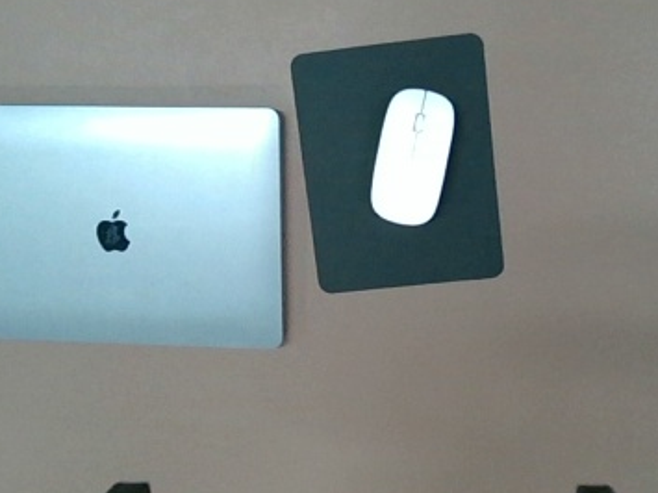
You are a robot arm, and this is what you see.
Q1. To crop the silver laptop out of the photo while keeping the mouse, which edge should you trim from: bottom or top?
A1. bottom

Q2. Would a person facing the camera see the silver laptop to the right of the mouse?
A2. yes

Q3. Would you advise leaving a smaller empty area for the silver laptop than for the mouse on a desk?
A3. no

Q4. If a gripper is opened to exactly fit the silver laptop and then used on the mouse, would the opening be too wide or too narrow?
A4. too wide

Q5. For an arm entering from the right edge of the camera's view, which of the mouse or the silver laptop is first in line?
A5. the mouse

